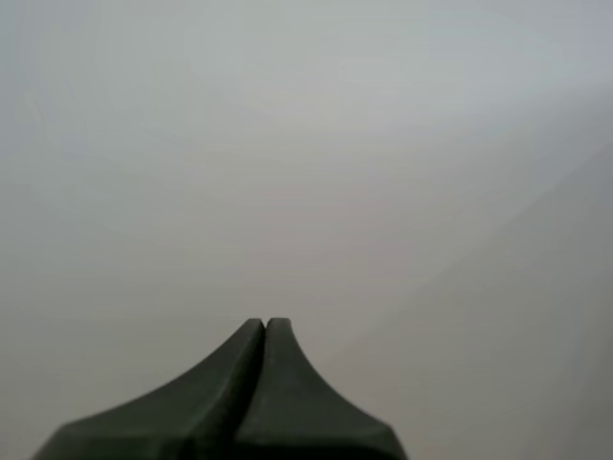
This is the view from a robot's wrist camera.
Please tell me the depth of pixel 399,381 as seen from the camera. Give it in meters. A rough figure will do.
0.40 m
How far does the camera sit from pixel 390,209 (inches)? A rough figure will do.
15 in
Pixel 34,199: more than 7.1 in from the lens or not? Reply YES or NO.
YES
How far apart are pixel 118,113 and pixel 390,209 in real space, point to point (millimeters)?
286 mm
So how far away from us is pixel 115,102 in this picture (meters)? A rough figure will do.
0.36 m
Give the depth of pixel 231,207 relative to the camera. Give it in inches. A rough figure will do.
15 in
